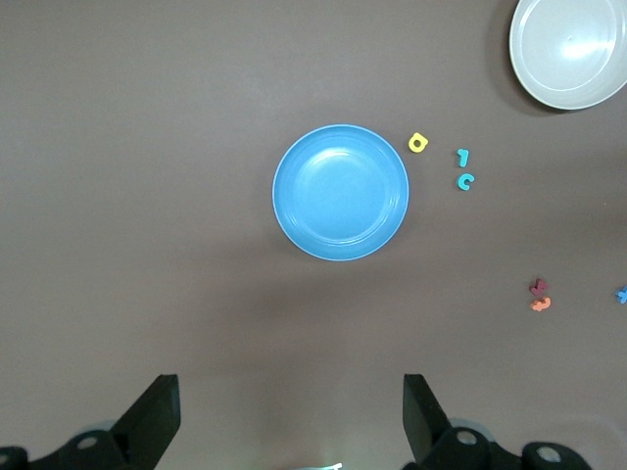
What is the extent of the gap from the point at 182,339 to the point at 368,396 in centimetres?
32.8

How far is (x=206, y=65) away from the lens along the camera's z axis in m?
0.524

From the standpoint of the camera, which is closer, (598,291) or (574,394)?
(598,291)

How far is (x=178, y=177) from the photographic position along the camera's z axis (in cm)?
55.6

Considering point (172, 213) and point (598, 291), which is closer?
point (172, 213)

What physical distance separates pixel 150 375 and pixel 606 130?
81.8 centimetres

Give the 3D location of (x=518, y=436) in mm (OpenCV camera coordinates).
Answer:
(370, 361, 689)

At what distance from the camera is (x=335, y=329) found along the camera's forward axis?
622 millimetres

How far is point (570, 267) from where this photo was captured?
2.033ft

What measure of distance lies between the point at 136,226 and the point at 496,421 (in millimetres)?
698

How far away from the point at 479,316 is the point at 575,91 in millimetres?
371

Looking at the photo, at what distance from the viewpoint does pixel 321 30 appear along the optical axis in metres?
0.521

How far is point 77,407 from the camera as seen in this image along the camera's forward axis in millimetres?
630

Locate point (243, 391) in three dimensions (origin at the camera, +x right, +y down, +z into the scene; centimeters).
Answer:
(-12.4, 25.7, 63.9)

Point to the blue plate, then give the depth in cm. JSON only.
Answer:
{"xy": [340, 191], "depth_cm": 56.6}

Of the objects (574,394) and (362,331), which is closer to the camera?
(362,331)

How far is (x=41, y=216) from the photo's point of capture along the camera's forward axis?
0.558 metres

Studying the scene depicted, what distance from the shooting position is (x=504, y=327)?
63.8cm
